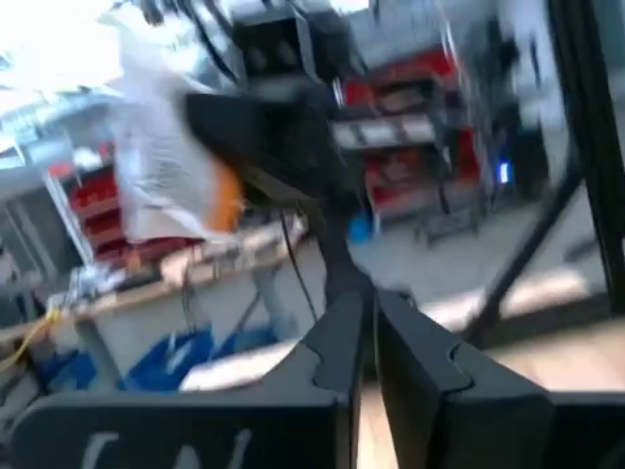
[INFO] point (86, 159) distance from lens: 14.2 ft
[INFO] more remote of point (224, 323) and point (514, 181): point (514, 181)
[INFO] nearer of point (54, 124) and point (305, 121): point (305, 121)
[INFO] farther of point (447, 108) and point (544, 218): point (544, 218)
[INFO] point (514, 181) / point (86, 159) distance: 13.8 ft
